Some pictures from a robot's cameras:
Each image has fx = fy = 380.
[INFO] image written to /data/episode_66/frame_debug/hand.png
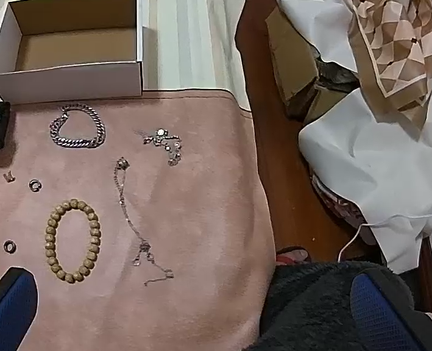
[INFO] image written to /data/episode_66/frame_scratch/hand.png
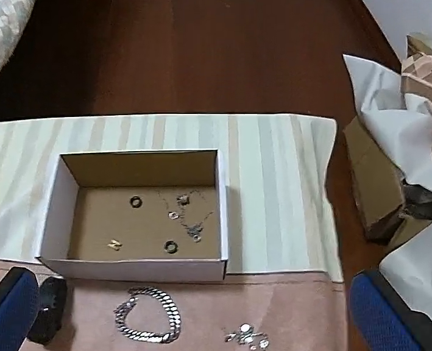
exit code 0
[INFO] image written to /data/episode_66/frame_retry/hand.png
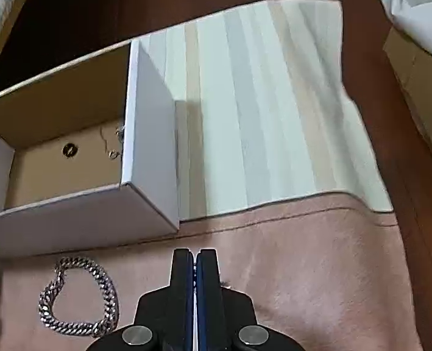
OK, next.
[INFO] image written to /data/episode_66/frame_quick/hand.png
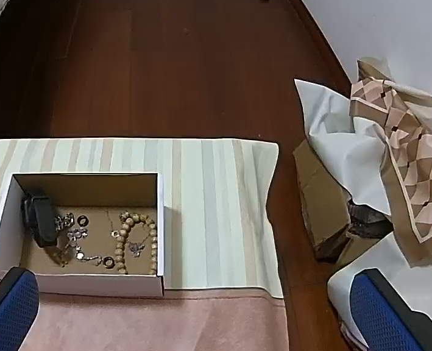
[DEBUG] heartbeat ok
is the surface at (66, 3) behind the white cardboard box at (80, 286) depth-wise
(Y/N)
Y
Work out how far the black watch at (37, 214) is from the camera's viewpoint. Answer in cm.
37.7
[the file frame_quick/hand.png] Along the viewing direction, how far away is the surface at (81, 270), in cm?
40.2
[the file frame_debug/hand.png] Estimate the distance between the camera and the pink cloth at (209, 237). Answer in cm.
39.9
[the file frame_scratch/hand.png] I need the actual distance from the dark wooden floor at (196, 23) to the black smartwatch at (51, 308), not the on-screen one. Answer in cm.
120.8
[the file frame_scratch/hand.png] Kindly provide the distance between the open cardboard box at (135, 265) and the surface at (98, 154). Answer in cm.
12.7
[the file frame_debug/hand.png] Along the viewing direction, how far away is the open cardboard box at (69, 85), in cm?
40.1
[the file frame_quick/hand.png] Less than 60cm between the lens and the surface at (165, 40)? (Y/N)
N
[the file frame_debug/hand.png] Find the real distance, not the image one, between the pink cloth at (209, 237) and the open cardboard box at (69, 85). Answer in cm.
23.4
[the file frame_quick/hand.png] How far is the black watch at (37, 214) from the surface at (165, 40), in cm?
115.3
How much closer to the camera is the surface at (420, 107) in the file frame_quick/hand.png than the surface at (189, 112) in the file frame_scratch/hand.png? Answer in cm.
29.0
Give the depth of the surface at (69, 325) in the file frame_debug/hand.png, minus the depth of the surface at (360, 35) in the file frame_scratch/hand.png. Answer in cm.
-95.1
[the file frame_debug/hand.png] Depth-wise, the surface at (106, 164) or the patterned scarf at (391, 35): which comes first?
surface at (106, 164)
